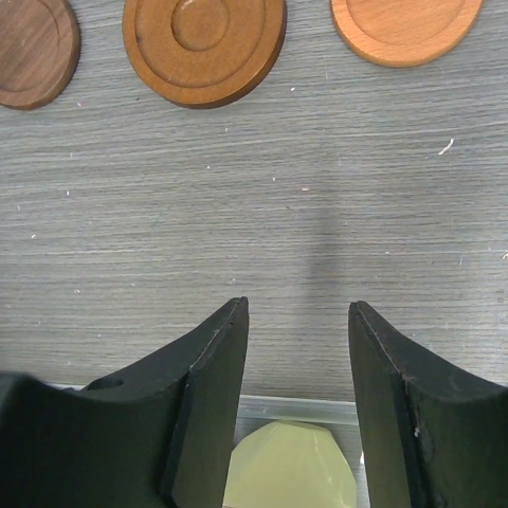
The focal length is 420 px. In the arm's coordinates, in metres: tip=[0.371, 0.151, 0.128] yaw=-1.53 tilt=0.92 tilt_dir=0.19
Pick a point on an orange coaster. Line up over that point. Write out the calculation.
Orange coaster: pixel (392, 32)
Spot straight below the gripper: (334, 292)
Error right in the image ≈ 0.036 m
Error up in the image ≈ 0.155 m
Image right, in the arm's axes = (cos(yaw), sin(yaw)) = (cos(-1.53), sin(-1.53)) = (0.041, -0.999)
Image up, in the arm's axes = (-sin(yaw), cos(yaw)) = (0.999, 0.041)
Move = error right × image right + error up × image up = 0.036 × (0.041, -0.999) + 0.155 × (0.999, 0.041) = (0.156, -0.030) m
New position = tip + move = (0.371, 0.151) + (0.156, -0.030) = (0.527, 0.121) m
Distance to move = √(0.156² + (-0.030)²) = 0.159 m
Lined up already (within 0.02 m)? 0.159 ≥ 0.02, so no
